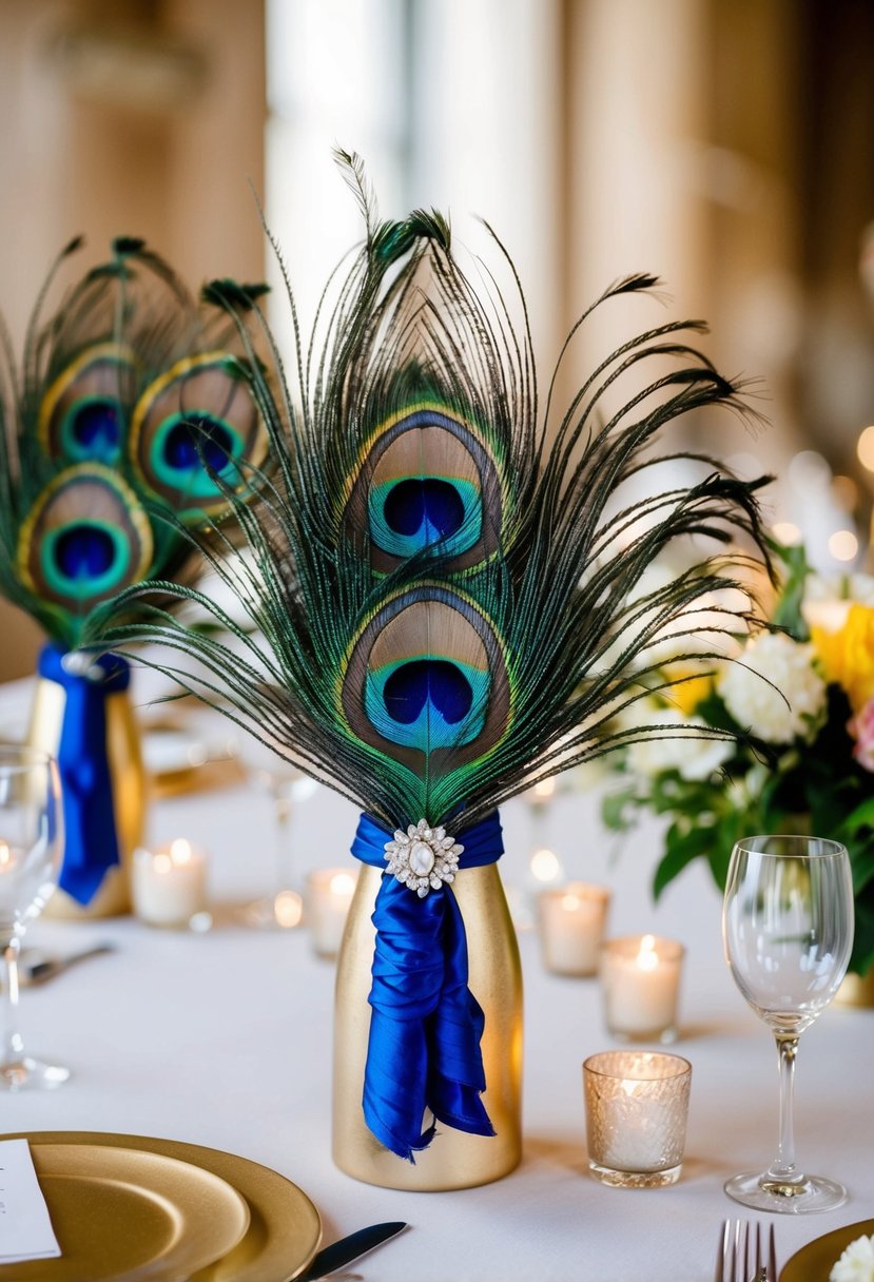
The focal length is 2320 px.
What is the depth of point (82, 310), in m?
1.557
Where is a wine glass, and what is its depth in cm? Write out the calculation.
Pixel: (787, 979)
Edge pixels: (784, 1210), (790, 838)
Span in the image = sqrt((790 - 784)**2 + (1210 - 838)**2) = 372 px
Physical span ~ 17.9 cm
Depth = focal length * physical span / span in the image = 2320 * 17.9 / 372 = 111.6 cm
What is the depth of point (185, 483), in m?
1.519
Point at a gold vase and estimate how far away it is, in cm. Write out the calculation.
Pixel: (498, 1046)
Edge pixels: (421, 1190), (459, 872)
Span in the image = sqrt((459 - 421)**2 + (1190 - 872)**2) = 320 px
Physical span ~ 16.0 cm
Depth = focal length * physical span / span in the image = 2320 * 16.0 / 320 = 116.0 cm
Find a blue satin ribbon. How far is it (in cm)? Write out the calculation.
Pixel: (422, 1004)
Edge pixels: (411, 1161), (460, 832)
Span in the image = sqrt((460 - 411)**2 + (1161 - 832)**2) = 333 px
Physical span ~ 16.2 cm
Depth = focal length * physical span / span in the image = 2320 * 16.2 / 333 = 112.9 cm
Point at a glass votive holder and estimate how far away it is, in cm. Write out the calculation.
Pixel: (636, 1117)
Edge pixels: (636, 1050), (636, 1187)
Span in the image = 1187 - 1050 = 137 px
Physical span ~ 6.8 cm
Depth = focal length * physical span / span in the image = 2320 * 6.8 / 137 = 115.2 cm
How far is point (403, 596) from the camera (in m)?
1.120
